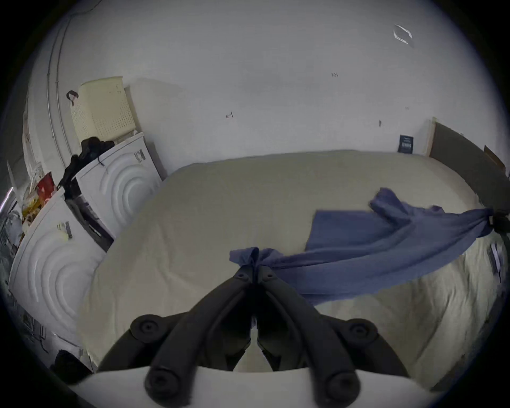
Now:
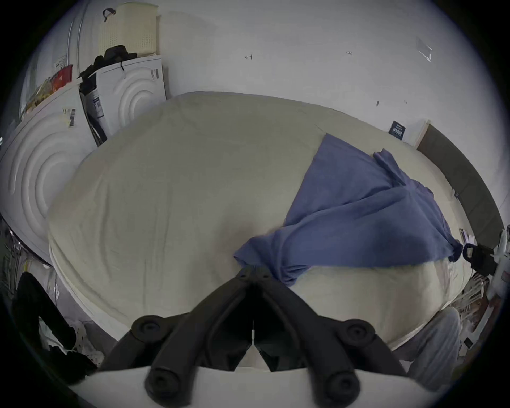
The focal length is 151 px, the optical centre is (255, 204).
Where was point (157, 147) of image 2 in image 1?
[155, 280]
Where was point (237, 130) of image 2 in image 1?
[227, 252]
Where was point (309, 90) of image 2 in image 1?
[303, 135]
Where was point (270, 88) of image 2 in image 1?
[262, 144]
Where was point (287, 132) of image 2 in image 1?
[282, 240]
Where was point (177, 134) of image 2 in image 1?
[170, 260]
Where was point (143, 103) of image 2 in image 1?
[139, 190]
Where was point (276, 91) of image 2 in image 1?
[269, 147]
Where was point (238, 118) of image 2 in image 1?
[227, 223]
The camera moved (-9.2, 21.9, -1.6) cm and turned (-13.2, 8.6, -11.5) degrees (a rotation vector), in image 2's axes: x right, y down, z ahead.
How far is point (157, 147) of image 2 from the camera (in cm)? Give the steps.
In image 1: (155, 280)
Lens distortion: too large to triangulate
Depth ≈ 31.8 cm
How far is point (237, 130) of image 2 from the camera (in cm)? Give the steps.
In image 1: (227, 252)
Lens distortion: too large to triangulate
Depth ≈ 38.1 cm
